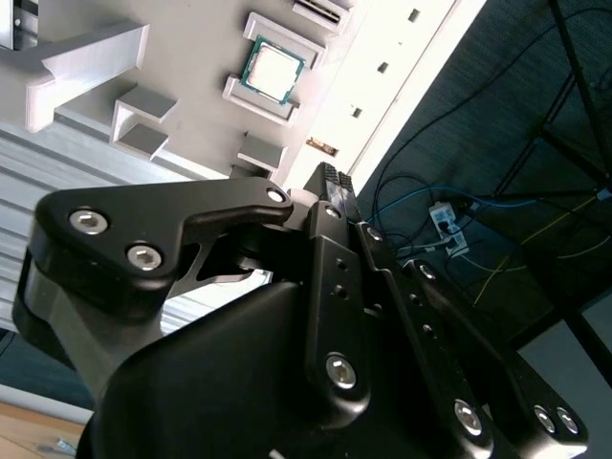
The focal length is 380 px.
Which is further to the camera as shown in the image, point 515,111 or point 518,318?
point 518,318

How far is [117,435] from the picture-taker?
1.96 inches

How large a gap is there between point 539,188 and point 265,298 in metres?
1.392

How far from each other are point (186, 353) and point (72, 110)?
33.2 cm

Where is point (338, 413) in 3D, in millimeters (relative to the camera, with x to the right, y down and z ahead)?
(6, 30, 61)

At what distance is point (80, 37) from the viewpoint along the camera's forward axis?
0.215 meters

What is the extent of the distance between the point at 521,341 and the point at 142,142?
177.8 cm

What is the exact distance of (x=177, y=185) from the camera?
0.098m

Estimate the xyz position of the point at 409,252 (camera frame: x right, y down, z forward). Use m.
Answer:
(0.397, 0.096, 1.434)

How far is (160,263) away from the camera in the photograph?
7.4 centimetres

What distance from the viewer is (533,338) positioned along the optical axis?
5.215ft

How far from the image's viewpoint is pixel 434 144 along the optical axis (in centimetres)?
119.6

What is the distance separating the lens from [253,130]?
12.50 inches

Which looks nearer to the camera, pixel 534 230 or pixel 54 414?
pixel 54 414

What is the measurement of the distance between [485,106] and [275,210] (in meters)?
1.198

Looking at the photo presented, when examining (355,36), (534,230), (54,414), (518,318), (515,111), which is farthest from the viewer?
(518,318)

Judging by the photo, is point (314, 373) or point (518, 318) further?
point (518, 318)

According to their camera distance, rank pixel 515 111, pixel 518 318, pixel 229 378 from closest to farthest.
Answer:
pixel 229 378 < pixel 515 111 < pixel 518 318

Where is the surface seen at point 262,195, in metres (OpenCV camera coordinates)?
(-0.013, -0.010, 0.113)

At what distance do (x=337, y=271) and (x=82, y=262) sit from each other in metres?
0.055

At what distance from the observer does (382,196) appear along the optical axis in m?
1.311

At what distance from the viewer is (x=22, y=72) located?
165 millimetres
